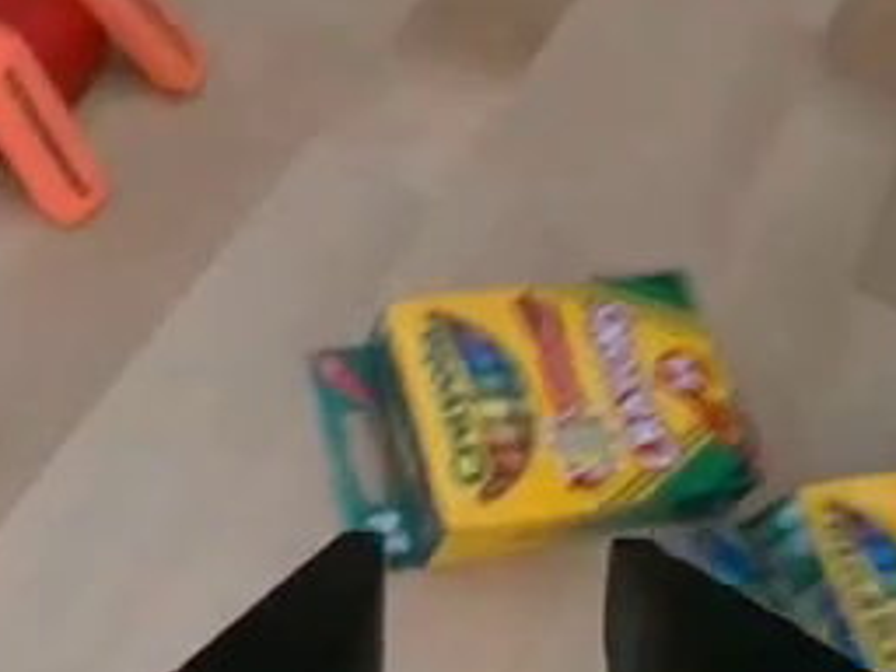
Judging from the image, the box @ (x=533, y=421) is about 4.6 in long.
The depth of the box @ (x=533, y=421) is 12.3 in.
